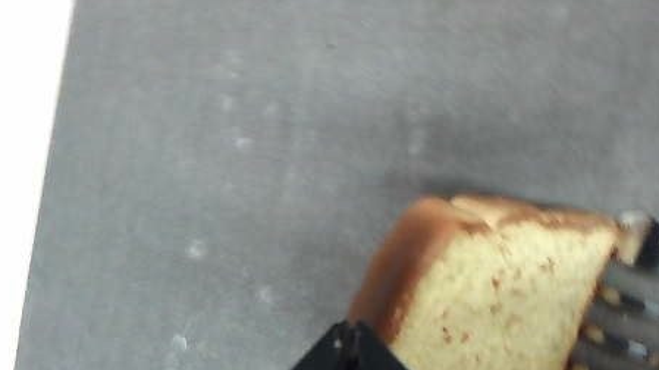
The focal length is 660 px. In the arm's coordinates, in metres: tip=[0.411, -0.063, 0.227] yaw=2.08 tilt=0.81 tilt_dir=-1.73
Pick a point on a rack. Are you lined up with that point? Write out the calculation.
Rack: at (617, 357)
Going straight down, the gripper lands at: (652, 309)
Offset right in the image ≈ -0.015 m
Offset up in the image ≈ -0.021 m
Image right, in the arm's axes = (cos(yaw), sin(yaw)) = (cos(2.08), sin(2.08)) = (-0.487, 0.873)
Image up, in the arm's axes = (-sin(yaw), cos(yaw)) = (-0.873, -0.487)
Move = offset right × image right + offset up × image up = -0.015 × (-0.487, 0.873) + (-0.021) × (-0.873, -0.487) = (0.026, -0.003) m
New position = tip + move = (0.411, -0.063) + (0.026, -0.003) = (0.437, -0.066) m
Length of the move = √(0.026² + (-0.003)²) = 0.026 m
Lined up (within 0.02 m)? 0.026 ≥ 0.02, so no
